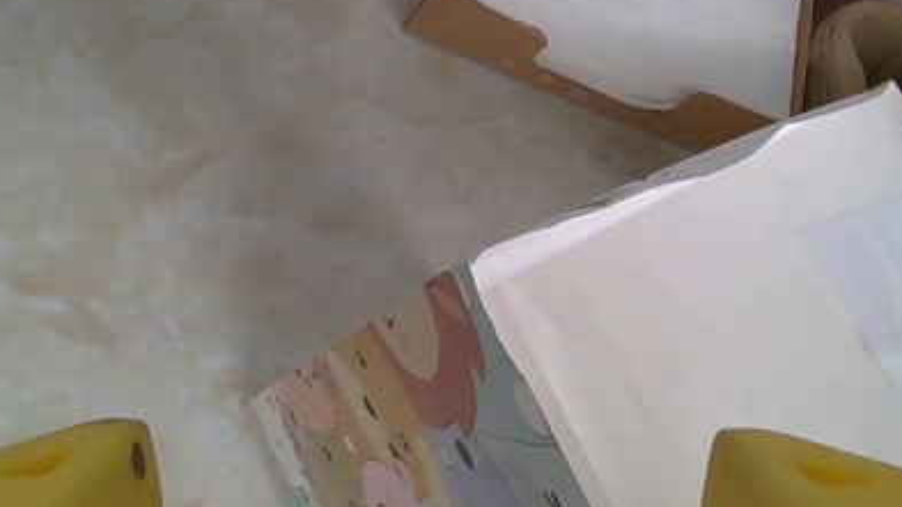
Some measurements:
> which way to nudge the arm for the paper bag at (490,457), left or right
right
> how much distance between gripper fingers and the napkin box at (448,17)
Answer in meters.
0.369 m
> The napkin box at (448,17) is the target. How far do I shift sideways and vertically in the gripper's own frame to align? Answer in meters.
0.008 m right, 0.072 m down
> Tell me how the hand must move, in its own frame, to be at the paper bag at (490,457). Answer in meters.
0.011 m right, 0.055 m down, 0.055 m forward
